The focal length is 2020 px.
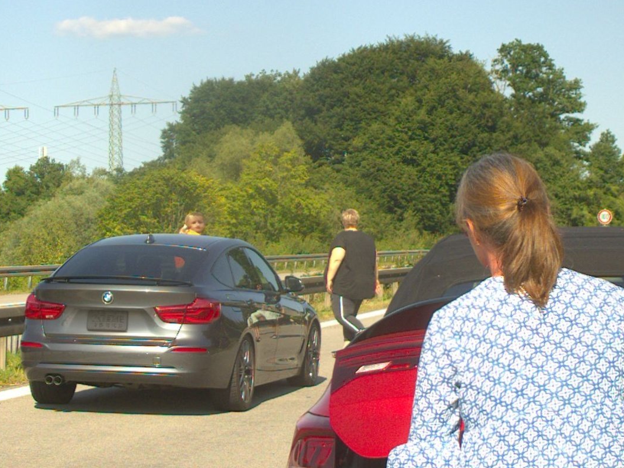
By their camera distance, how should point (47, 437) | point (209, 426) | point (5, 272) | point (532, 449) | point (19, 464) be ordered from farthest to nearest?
1. point (5, 272)
2. point (209, 426)
3. point (47, 437)
4. point (19, 464)
5. point (532, 449)

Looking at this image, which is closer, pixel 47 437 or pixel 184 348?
pixel 47 437

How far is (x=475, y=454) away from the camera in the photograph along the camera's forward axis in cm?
404

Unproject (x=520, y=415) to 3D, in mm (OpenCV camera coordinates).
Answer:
(407, 353, 3978)

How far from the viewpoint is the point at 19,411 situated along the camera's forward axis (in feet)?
53.8

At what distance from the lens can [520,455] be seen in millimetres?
3946

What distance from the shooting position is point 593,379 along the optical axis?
397cm

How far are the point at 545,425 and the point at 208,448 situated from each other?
10244 mm

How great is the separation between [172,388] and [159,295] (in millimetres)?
1083

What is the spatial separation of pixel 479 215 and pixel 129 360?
39.6 feet

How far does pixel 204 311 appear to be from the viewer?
16154 mm

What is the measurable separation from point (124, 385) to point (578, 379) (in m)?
13.2

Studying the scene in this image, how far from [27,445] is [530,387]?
10448 millimetres

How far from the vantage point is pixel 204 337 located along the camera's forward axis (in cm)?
1614

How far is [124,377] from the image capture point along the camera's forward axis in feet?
52.7

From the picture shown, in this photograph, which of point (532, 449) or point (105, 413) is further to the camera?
point (105, 413)

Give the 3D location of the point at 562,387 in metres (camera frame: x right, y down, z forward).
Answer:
(0.49, 0.30, 3.95)

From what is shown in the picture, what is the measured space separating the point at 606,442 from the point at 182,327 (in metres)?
12.2

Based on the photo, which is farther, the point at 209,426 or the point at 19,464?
the point at 209,426

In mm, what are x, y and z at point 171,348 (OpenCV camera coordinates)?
(-1129, 916, 16273)

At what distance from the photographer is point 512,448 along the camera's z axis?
4181 mm

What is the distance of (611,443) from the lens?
3921 mm

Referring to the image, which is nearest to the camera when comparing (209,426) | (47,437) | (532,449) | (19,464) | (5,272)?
(532,449)
